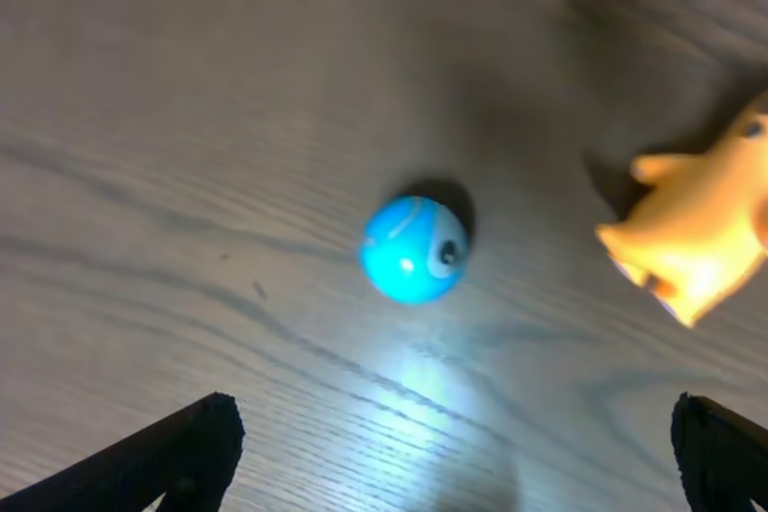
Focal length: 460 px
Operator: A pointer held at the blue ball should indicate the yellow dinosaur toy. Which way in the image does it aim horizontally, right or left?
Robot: Right.
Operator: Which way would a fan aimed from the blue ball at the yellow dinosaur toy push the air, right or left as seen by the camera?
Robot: Right.
